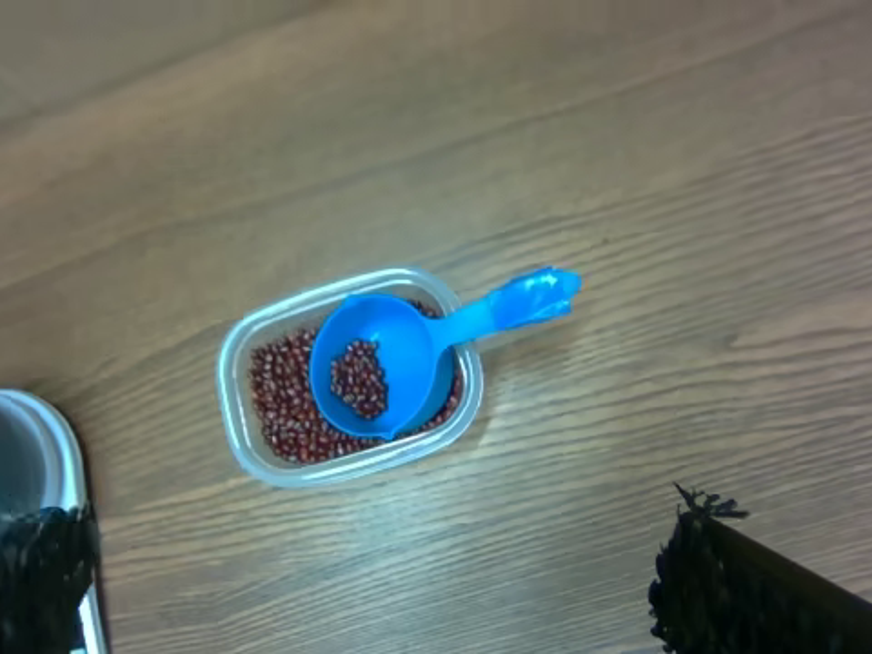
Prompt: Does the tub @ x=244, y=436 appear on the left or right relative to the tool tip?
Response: Left

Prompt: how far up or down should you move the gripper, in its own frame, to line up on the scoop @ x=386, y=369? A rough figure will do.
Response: 5 inches down

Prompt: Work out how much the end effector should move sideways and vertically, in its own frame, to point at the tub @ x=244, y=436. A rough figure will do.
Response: 3 inches left / 6 inches down

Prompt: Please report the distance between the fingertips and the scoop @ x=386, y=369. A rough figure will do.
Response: 12 inches

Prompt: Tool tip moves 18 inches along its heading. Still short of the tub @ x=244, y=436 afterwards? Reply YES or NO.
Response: NO

